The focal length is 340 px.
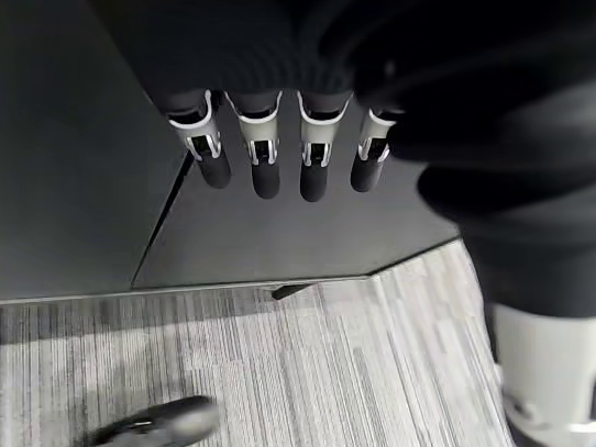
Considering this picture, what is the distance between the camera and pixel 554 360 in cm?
10.7

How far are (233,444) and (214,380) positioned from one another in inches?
4.47

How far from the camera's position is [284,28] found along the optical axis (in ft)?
0.220

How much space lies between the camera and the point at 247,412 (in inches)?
24.49

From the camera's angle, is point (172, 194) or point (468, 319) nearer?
point (172, 194)

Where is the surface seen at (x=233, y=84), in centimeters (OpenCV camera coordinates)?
(-1.5, -3.3, 8.4)

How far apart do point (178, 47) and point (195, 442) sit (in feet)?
1.997

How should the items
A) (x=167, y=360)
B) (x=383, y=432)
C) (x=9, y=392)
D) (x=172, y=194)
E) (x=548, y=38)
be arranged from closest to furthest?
(x=548, y=38)
(x=172, y=194)
(x=9, y=392)
(x=167, y=360)
(x=383, y=432)

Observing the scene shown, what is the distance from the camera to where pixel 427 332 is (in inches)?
37.95

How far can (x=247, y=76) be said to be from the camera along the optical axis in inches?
3.20

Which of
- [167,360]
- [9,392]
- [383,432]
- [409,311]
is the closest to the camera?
[9,392]

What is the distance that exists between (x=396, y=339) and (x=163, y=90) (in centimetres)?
92.5

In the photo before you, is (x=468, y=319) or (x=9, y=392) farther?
(x=468, y=319)

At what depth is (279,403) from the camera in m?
0.662

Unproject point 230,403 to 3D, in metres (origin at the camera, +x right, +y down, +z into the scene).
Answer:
(-0.125, 0.334, 0.614)

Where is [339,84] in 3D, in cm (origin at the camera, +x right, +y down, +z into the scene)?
(0.9, -2.9, 7.6)

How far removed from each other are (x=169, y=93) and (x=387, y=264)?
50.0 centimetres

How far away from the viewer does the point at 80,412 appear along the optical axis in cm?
49.9

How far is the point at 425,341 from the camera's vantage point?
0.945 m

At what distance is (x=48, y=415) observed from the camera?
478 millimetres

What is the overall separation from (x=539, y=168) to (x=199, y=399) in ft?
2.002

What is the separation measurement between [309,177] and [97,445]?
571 millimetres

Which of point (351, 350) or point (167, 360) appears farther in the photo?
point (351, 350)
